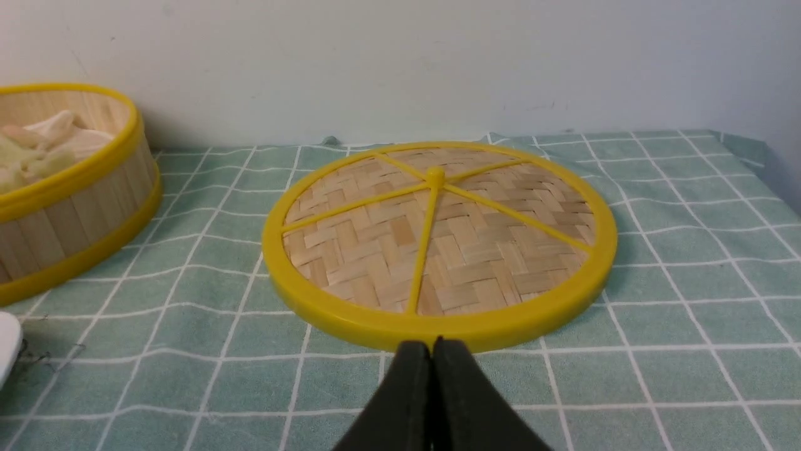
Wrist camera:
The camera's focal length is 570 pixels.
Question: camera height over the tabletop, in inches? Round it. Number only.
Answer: 10

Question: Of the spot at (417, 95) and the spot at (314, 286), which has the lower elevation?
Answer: spot at (314, 286)

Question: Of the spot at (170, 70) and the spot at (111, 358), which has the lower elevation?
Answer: spot at (111, 358)

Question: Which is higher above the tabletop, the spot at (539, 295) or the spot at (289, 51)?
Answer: spot at (289, 51)

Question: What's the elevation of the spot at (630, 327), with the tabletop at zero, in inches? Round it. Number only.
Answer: 0

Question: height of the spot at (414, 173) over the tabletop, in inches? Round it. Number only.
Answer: 1

